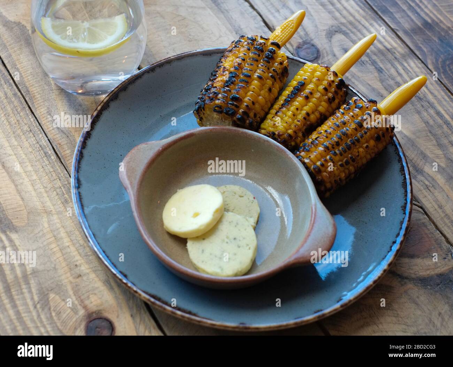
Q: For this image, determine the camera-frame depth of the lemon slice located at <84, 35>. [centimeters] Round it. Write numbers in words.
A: fifty-eight centimetres
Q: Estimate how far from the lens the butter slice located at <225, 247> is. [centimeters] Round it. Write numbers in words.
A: fifty-one centimetres
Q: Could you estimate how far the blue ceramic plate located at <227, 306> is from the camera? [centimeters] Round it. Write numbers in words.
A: fifty centimetres
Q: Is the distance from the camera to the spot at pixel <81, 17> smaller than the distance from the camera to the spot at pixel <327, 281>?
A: no
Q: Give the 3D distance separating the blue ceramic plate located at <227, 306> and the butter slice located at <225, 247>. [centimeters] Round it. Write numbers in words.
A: four centimetres
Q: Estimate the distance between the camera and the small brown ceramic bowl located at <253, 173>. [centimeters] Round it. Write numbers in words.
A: fifty-seven centimetres
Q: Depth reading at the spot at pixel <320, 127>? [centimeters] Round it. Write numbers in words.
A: fifty-six centimetres
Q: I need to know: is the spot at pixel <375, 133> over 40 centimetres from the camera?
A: yes
